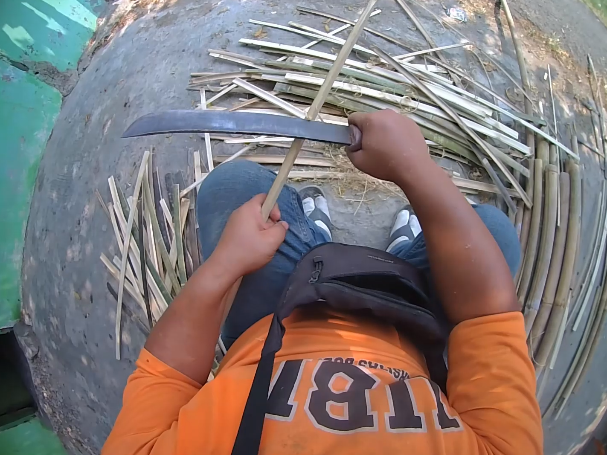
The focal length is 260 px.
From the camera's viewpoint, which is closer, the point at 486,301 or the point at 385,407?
the point at 385,407

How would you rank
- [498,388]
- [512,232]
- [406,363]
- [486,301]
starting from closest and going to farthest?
[498,388], [486,301], [406,363], [512,232]

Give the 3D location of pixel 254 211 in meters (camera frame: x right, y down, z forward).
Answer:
(-0.063, -0.021, 0.334)

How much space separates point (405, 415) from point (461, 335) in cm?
13.3

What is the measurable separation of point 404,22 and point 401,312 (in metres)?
1.172

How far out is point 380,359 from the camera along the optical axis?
277 millimetres

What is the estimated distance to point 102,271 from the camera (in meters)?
0.803

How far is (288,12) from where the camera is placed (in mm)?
879

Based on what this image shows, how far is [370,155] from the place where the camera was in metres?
0.310

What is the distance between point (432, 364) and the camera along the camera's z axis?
11.79 inches

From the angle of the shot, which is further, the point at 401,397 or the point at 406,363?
the point at 406,363

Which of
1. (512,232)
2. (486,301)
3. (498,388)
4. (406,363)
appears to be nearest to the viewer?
(498,388)

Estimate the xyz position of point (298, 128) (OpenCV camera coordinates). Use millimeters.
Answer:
(-6, -122, 306)

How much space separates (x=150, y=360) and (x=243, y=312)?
17.9 cm

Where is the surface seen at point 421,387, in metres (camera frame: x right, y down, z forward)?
(0.126, 0.167, 0.219)

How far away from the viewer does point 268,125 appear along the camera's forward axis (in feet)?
0.970

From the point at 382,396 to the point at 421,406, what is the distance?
0.043 m

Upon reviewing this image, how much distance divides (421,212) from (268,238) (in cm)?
19.3

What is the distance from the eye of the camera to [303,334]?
31.0 cm

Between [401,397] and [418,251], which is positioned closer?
[401,397]

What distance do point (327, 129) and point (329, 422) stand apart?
325mm

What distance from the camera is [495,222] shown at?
12.43 inches

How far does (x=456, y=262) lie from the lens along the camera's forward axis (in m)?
0.262
